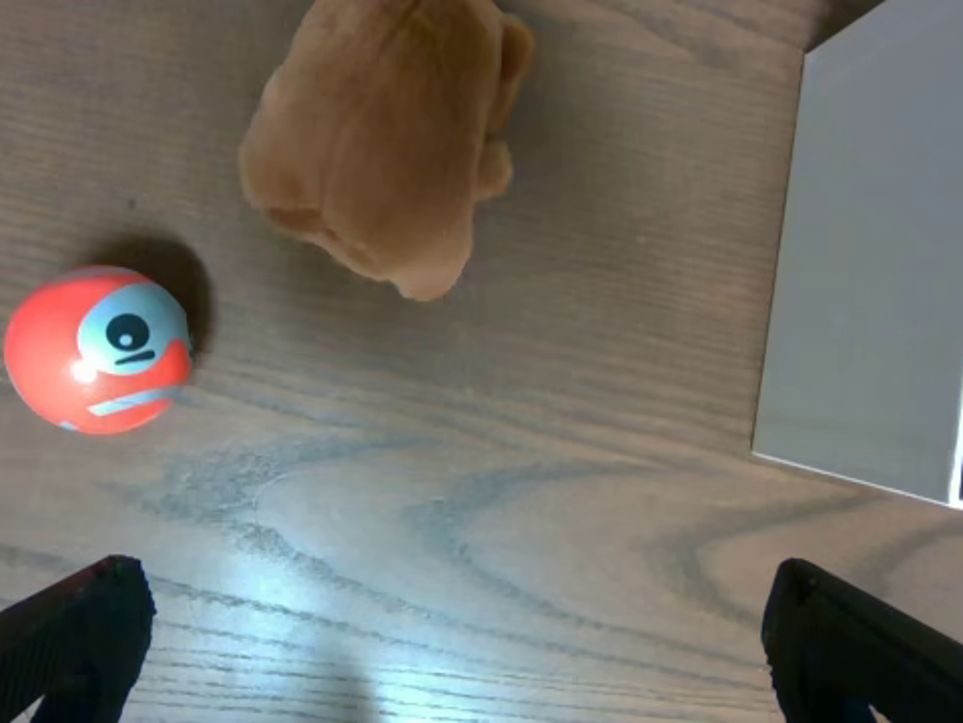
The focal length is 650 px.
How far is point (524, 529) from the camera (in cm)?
28.5
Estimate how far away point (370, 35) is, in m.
0.196
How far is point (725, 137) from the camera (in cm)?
29.4
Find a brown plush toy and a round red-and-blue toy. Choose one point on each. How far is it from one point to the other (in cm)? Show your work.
Brown plush toy: pixel (374, 157), depth ~ 20.0 cm
Round red-and-blue toy: pixel (97, 350), depth ~ 20.7 cm
Difference across the image ~ 10.7 cm
Depth difference = 20.7 - 20.0 = 0.7 cm
Distance = sqrt(difference across the image**2 + depth difference**2) = sqrt(10.7**2 + 0.7**2) = 10.7 cm
